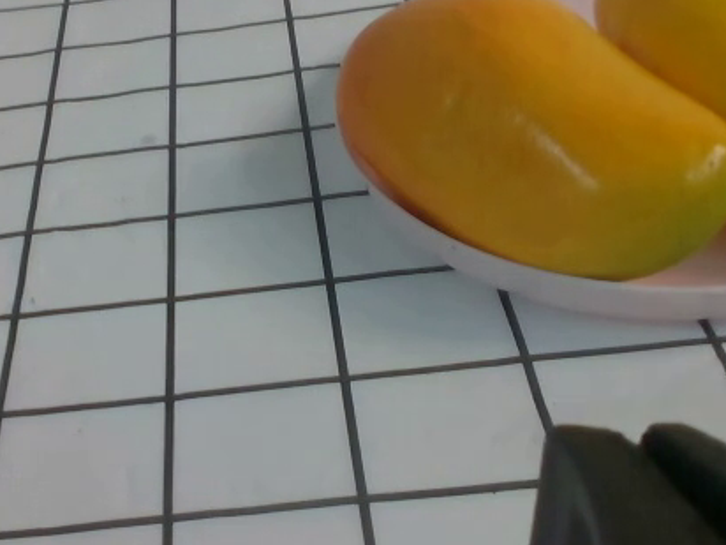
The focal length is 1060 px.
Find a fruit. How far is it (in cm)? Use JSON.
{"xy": [496, 117], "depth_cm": 28.2}
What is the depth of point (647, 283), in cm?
29.8
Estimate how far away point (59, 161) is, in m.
0.397
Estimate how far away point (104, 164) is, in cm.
39.1
